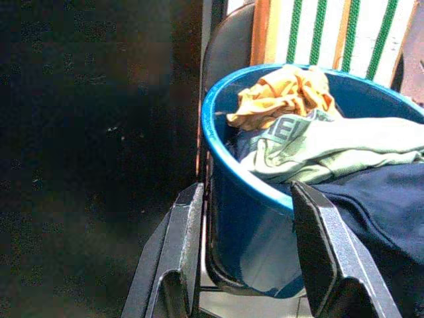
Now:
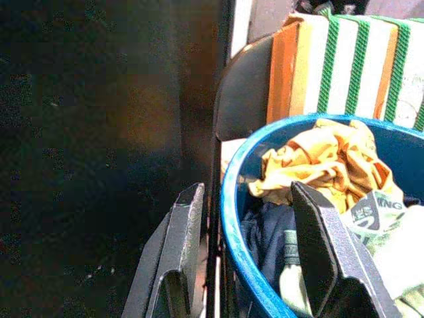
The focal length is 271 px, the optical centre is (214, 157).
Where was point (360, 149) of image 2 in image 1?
[315, 87]
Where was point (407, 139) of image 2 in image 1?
[355, 84]
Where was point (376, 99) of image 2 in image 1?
[334, 54]
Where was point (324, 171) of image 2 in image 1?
[285, 102]
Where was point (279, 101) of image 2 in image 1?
[257, 56]
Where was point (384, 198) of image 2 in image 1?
[326, 117]
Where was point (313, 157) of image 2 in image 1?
[277, 91]
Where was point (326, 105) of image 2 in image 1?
[293, 58]
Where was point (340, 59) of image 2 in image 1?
[304, 19]
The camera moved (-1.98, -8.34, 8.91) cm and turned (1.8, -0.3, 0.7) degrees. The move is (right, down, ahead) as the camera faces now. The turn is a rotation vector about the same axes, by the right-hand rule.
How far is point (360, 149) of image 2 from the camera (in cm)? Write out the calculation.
Match in image 1: (315, 87)
Lens distortion: small
With the camera's turn undone = (315, 87) rotated by (-1.8, 0.3, -0.7) degrees = (315, 95)
Disparity in y = 95 - 149 = -54 px
Pixels from centre = 95 - 157 = -62 px
Depth = (focal length * move down - pixels from centre * move ahead) / disparity = (271 * (-8.34) - (-62) * 8.91) / (-54) = (-2260.14 - (-552.42)) / (-54) = -1707.72 / (-54) = 31.6 cm
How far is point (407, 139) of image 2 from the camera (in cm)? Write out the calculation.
Match in image 1: (355, 84)
Lens distortion: small
With the camera's turn undone = (355, 84) rotated by (-1.8, 0.3, -0.7) degrees = (355, 91)
Disparity in x = 355 - 407 = -52 px
Pixels from centre = 355 - 214 = 141 px
Depth = (focal length * move right - pixels from centre * move ahead) / disparity = (271 * (-1.98) - 141 * 8.91) / (-52) = (-536.58 - 1256.31) / (-52) = -1792.89 / (-52) = 34.5 cm
